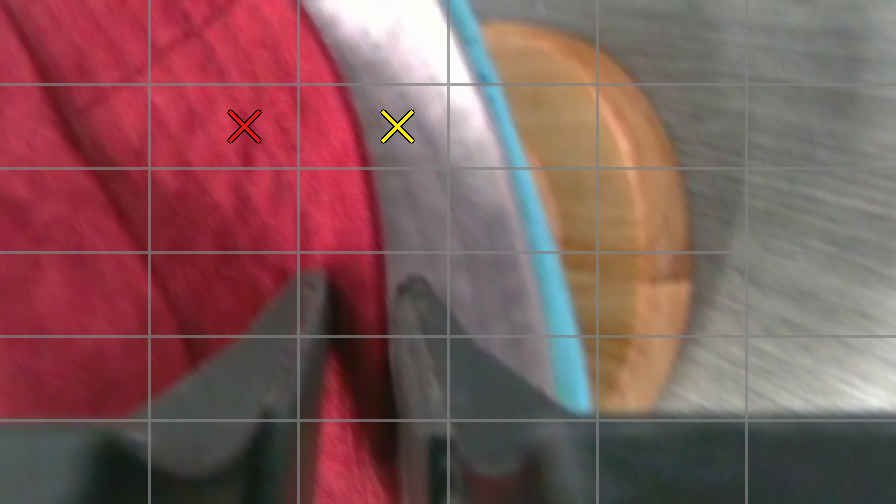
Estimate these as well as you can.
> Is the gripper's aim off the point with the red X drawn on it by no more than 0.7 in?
Nope
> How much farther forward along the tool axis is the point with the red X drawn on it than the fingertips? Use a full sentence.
For the fingertips to be even with the point with the red X drawn on it, the arm must advance 0.7 in.
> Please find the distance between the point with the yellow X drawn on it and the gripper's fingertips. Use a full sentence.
The Euclidean distance from the gripper fingertips to the point with the yellow X drawn on it is 1.2 in.
